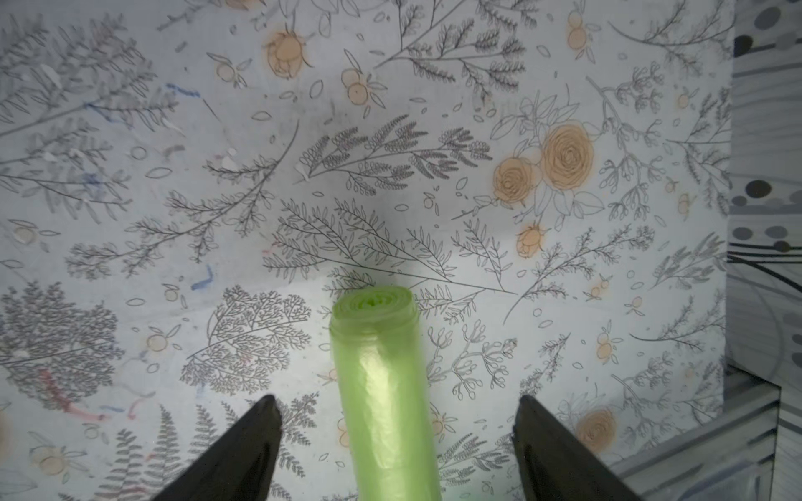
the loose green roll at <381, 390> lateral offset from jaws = left: 0.008 meters
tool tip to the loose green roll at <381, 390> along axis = 0.026 meters
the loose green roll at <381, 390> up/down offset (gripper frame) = down: 0.024 meters
